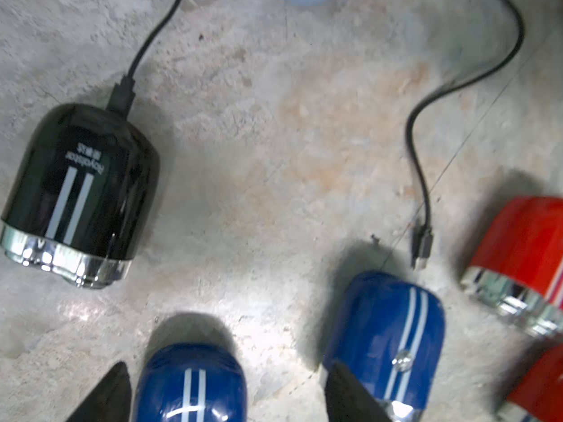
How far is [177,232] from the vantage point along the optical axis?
0.498 feet

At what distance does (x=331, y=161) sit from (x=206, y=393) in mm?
128

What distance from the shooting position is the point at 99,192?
11.0 centimetres

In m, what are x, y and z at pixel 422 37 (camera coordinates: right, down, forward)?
(0.077, -0.093, 0.186)

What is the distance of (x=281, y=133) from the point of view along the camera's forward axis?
0.165m

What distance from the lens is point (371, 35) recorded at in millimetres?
176

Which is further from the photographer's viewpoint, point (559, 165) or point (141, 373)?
point (559, 165)

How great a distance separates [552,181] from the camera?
22.3cm

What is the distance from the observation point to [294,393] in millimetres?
181

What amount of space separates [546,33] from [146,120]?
0.242m

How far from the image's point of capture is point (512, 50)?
20.4 cm

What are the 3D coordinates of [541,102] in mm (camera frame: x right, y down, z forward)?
(155, -63, 215)

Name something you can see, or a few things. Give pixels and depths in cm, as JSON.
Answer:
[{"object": "black shaver", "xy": [77, 192], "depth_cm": 10.7}]

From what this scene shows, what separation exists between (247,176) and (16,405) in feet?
0.533

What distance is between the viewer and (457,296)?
0.208 metres

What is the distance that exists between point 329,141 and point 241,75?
5.9 centimetres

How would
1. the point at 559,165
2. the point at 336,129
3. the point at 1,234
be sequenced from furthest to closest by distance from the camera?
the point at 559,165, the point at 336,129, the point at 1,234

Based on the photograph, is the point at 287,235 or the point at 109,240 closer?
the point at 109,240
